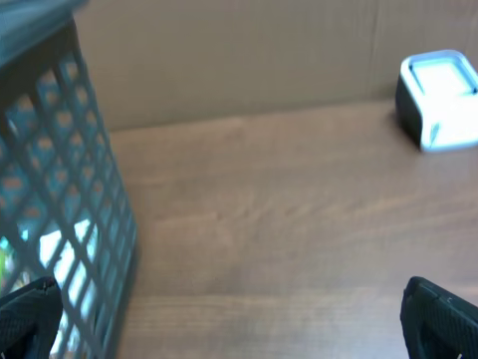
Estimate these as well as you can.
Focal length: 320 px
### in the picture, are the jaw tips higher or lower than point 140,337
higher

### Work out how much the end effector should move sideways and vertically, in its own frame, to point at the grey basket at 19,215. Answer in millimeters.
113 mm left, 23 mm down

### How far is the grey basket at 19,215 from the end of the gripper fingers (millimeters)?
139 mm

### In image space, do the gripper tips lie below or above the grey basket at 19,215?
below

